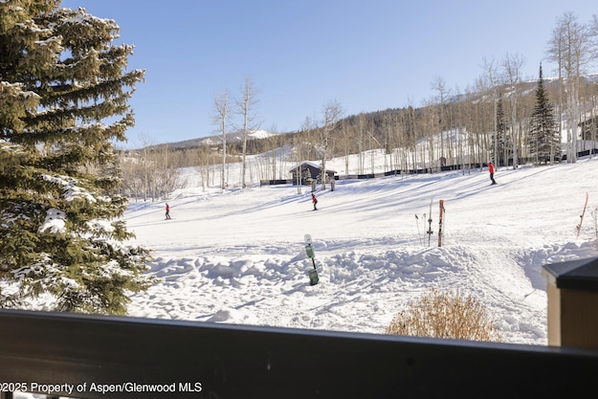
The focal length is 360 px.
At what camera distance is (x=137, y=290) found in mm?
6725

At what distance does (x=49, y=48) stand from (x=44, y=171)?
186 cm

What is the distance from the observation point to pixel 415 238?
1283 centimetres

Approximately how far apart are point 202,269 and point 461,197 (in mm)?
17686

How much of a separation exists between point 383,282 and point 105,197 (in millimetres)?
6651

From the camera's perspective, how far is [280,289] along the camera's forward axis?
9776 mm

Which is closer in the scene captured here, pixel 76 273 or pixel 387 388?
pixel 387 388

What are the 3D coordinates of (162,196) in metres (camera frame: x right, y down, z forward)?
(-19.62, -0.40, 52.26)

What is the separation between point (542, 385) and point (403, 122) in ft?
185

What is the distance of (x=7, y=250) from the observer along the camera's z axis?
5.29m

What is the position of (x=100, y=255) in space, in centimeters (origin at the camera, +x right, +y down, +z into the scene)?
(-353, 101, 649)

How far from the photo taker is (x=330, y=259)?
10976 millimetres

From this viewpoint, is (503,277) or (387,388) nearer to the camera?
(387,388)

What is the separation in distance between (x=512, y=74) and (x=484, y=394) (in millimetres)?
38951

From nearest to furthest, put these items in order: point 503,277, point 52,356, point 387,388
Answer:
point 387,388 < point 52,356 < point 503,277

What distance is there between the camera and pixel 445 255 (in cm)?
993

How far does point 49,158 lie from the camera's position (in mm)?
6248

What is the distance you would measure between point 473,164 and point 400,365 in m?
43.2

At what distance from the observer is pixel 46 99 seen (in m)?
6.19

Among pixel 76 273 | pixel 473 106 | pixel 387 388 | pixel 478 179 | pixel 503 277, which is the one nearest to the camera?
pixel 387 388

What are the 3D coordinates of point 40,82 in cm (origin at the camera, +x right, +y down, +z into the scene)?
(-435, -197, 615)

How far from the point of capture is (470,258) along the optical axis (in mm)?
9725

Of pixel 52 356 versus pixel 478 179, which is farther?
pixel 478 179
